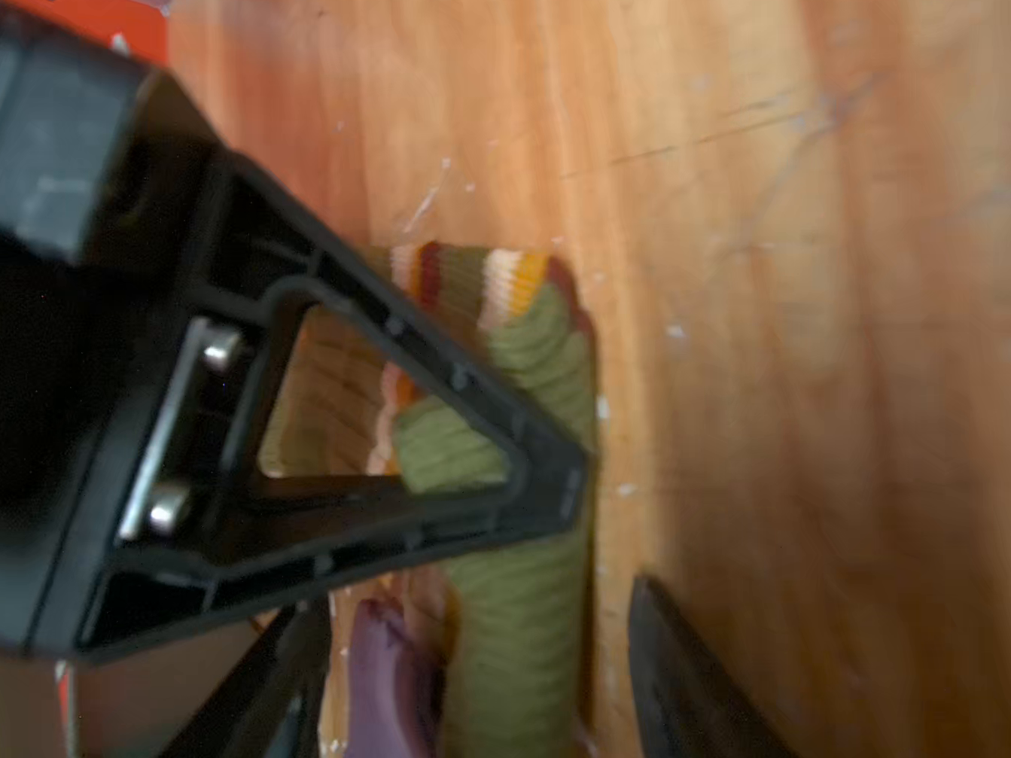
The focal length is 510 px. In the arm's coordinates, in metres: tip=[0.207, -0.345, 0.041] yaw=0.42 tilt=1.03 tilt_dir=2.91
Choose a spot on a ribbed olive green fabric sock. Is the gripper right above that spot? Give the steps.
Ribbed olive green fabric sock: at (522, 624)
Where the gripper would land: (500, 598)
Gap right in the picture ≈ 0.003 m
Gap up in the picture ≈ -0.005 m
Picture right, in the arm's axes = (cos(yaw), sin(yaw)) = (cos(0.42), sin(0.42)) = (0.913, 0.408)
Picture up, in the arm's axes = (-sin(yaw), cos(yaw)) = (-0.408, 0.913)
Move = gap right · picture right + gap up · picture up = 0.003 · (0.913, 0.408) + (-0.005) · (-0.408, 0.913) = (0.005, -0.003) m
New position = tip + move = (0.207, -0.345) + (0.005, -0.003) = (0.212, -0.348) m
Length of the move = √(0.005² + (-0.003)²) = 0.006 m
Lined up (within 0.02 m)? 0.006 < 0.02, so yes
